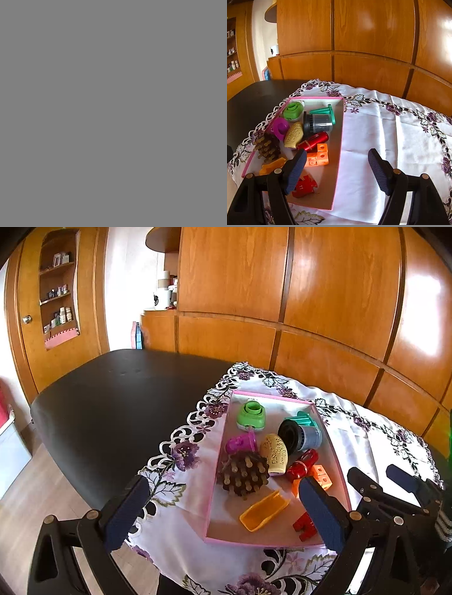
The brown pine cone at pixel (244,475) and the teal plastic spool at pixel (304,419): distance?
The distance is about 173 millimeters.
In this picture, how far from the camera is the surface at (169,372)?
Roughly 520 millimeters.
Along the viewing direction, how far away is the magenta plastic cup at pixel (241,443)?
It's about 255 millimeters away.
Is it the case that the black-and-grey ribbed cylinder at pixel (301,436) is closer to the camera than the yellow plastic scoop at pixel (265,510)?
No
